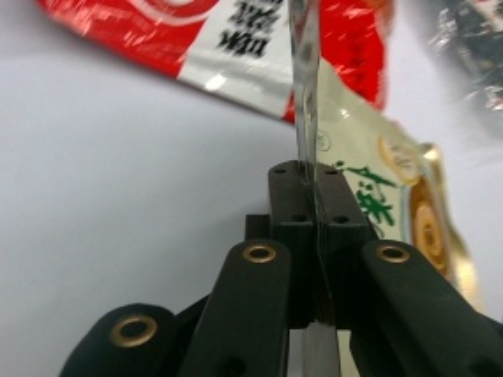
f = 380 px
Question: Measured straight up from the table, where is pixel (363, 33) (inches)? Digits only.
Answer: 0.8

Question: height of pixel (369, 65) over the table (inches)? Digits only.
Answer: 0.8

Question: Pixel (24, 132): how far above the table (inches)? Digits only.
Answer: 0.0

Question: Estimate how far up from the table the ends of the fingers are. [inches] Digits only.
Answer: 2.8

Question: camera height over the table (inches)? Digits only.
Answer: 6.3

